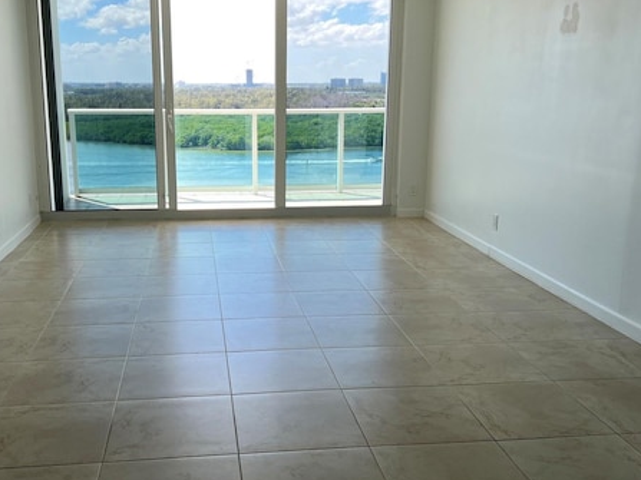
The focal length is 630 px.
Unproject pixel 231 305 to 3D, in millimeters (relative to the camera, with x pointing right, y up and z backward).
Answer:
(-521, -384, -3661)

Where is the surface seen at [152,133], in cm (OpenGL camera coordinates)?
(-160, 101, -588)

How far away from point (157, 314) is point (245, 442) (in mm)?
1415

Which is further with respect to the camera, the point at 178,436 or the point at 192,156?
the point at 192,156

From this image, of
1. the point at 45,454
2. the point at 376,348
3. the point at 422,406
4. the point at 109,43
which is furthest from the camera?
the point at 109,43

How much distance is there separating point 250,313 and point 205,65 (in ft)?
10.9

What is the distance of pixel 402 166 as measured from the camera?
6263mm

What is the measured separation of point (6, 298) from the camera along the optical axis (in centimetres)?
369

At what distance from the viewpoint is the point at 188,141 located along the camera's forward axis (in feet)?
20.0

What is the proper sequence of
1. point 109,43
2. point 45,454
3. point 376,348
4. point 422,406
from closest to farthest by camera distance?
1. point 45,454
2. point 422,406
3. point 376,348
4. point 109,43

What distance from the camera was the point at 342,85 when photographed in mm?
6197

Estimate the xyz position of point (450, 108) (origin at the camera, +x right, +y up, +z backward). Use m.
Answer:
(1.14, 1.16, -5.65)

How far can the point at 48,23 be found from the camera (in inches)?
216

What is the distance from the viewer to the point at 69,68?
5648 millimetres

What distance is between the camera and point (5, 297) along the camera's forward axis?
3712 mm

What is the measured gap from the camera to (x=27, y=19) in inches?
211

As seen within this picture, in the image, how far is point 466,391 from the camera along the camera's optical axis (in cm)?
273

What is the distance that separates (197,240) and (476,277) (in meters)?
2.27

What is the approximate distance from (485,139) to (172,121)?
283 centimetres

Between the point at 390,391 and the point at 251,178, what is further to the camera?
the point at 251,178

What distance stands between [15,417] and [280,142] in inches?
165

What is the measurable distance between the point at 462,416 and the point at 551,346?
0.94 metres

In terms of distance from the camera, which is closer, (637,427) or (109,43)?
(637,427)
